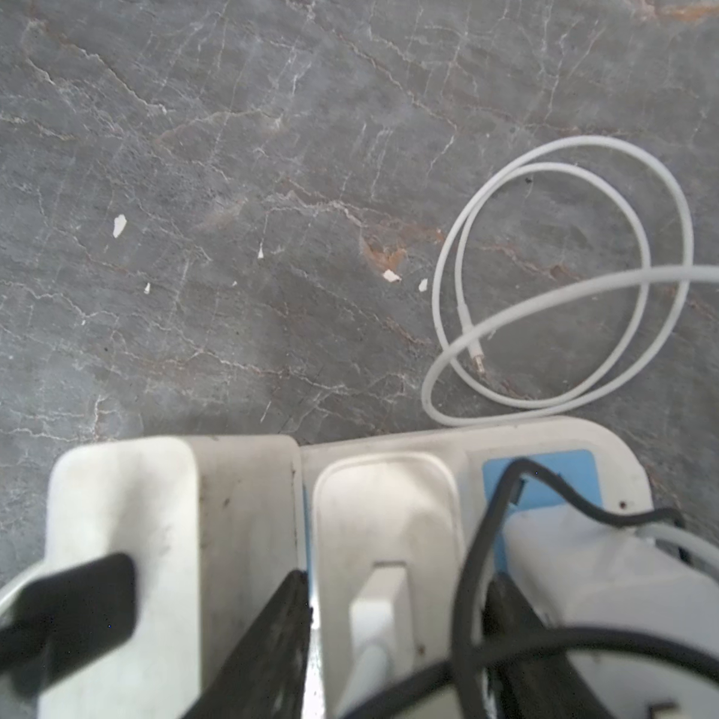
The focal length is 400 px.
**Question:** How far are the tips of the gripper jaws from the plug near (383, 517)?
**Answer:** About 36 mm straight-line.

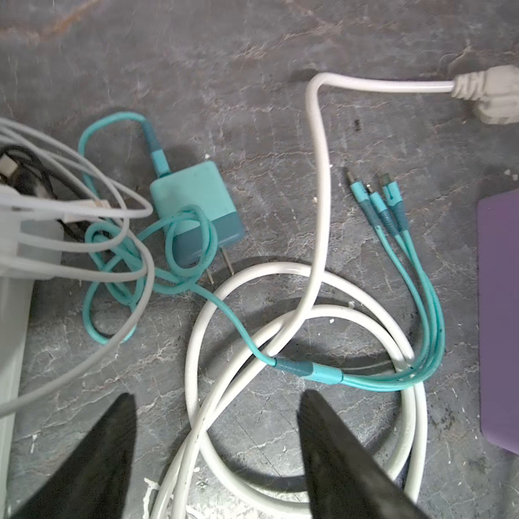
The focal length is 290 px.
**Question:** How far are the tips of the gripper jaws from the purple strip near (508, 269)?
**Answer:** About 221 mm straight-line.

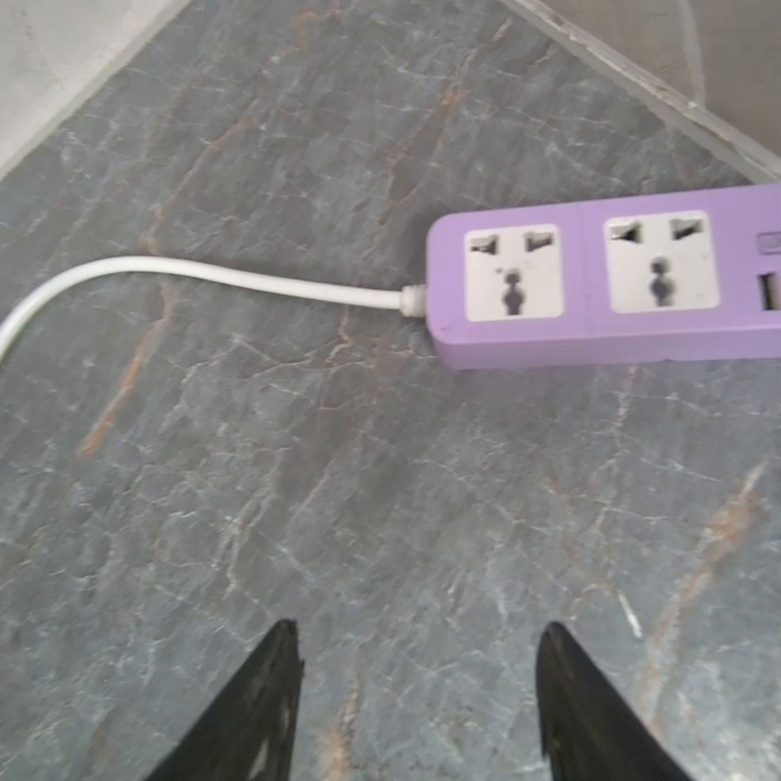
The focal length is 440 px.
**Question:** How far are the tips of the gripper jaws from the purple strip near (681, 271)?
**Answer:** About 139 mm straight-line.

